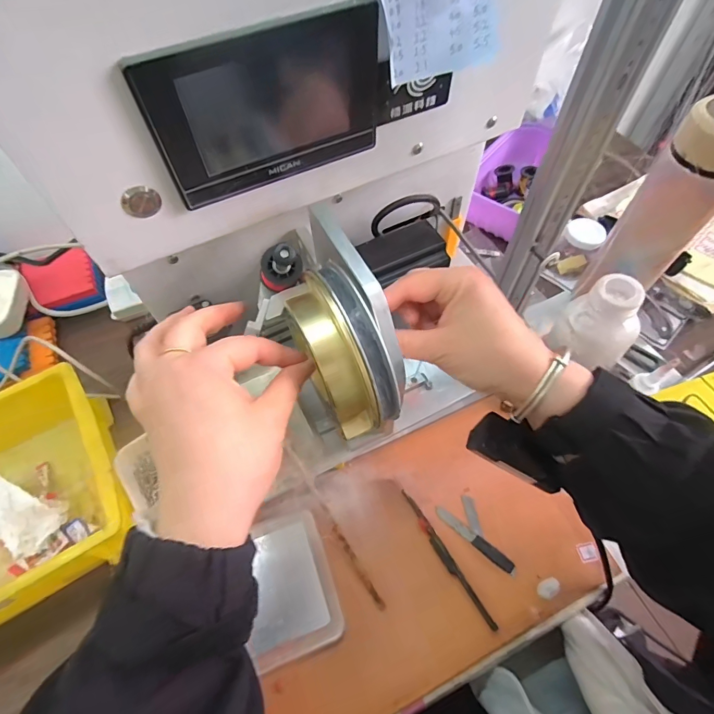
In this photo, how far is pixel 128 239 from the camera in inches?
10.42

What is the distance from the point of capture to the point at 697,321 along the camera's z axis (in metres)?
0.481

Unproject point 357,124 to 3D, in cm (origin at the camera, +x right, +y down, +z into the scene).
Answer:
(0.0, -15.4, 27.4)

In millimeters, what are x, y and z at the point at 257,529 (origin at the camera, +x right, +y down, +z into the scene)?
(-91, 157, 378)

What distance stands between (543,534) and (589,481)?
0.136 m

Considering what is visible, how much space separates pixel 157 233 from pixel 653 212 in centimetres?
40.9

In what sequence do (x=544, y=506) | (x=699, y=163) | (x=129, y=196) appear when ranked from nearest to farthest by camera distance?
(x=129, y=196) → (x=699, y=163) → (x=544, y=506)

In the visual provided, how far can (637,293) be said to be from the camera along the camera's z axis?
0.353 meters

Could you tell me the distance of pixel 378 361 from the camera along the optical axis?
253 mm

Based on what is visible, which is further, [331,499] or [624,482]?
[331,499]

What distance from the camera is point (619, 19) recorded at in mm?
215

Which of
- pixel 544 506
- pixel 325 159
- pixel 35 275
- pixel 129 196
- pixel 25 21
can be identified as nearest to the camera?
pixel 25 21

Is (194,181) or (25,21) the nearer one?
(25,21)

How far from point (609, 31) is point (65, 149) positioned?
293mm

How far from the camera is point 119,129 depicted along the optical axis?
8.58 inches

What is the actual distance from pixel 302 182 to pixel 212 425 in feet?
0.662

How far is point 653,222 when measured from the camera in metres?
0.375

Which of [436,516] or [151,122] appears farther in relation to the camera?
[436,516]

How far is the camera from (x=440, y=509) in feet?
1.263

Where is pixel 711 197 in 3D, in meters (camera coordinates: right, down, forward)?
(0.282, -0.127, 0.330)

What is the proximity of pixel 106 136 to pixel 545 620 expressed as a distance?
1.502ft

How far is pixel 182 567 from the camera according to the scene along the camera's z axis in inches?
7.33

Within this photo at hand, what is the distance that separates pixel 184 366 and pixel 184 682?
0.467ft
